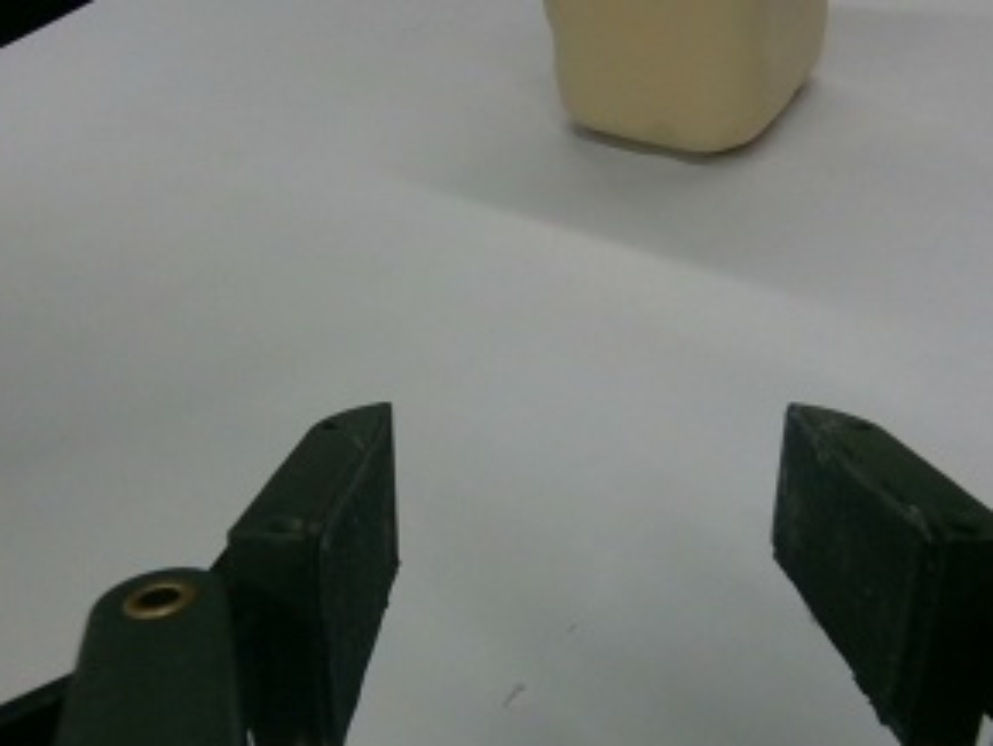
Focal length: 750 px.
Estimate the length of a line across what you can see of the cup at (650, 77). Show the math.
Physical span ≈ 9.0 cm
Edges: (558, 77), (809, 77)
Span in the image = 809 - 558 = 251 px
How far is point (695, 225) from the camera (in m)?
0.246
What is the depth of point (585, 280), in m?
0.238
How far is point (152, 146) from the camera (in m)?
0.351
